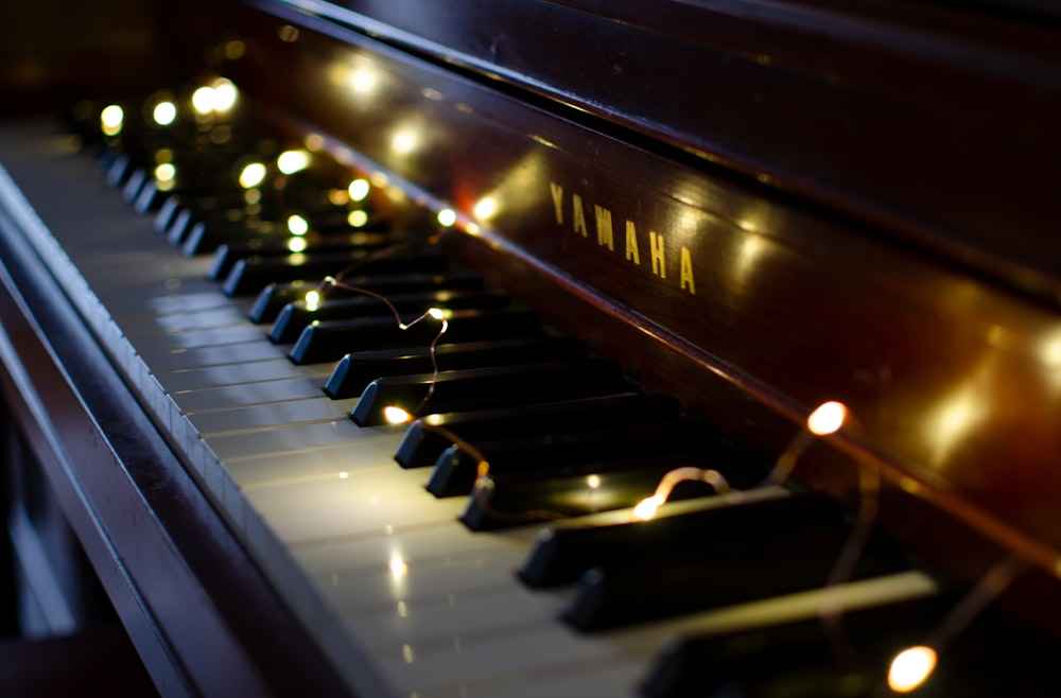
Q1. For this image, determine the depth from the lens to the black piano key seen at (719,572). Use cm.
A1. About 42.6 centimeters.

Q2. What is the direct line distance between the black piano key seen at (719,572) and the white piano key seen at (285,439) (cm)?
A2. About 13.5 centimeters.

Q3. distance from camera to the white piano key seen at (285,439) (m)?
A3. About 0.507 meters.

